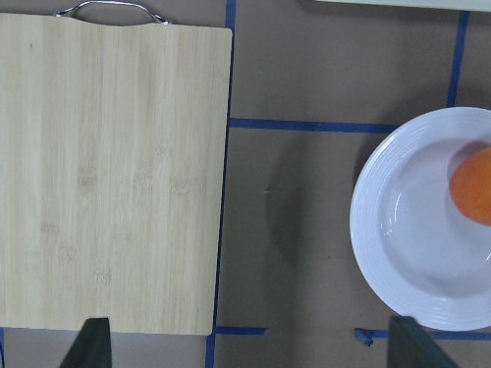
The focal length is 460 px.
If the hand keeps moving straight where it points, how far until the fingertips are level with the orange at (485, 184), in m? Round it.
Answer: about 0.28m
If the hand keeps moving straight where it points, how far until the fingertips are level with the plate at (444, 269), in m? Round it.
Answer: about 0.34m
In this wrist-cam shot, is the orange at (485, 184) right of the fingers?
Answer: yep
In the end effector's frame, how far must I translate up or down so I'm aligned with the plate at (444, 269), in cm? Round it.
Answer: down by 10cm
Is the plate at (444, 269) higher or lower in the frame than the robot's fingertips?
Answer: higher
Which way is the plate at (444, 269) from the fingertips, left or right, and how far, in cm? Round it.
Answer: right by 25cm
